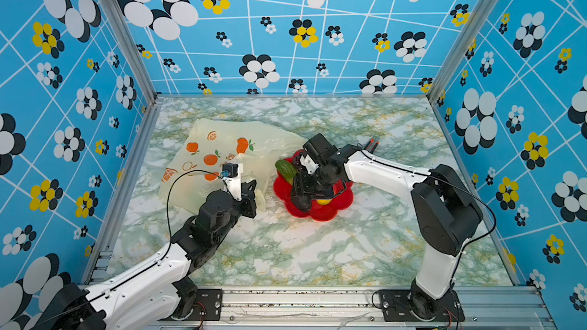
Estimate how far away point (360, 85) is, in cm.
123.2
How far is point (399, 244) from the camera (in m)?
0.851
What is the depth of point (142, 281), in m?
0.505
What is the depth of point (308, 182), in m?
0.820
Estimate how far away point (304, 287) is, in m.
0.790
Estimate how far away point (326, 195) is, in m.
0.775
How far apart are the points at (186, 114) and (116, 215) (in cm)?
43.0
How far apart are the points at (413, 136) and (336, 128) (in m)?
0.284
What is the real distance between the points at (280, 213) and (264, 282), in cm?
19.9
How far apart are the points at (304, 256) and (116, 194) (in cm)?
66.6
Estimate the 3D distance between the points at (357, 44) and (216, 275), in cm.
89.5
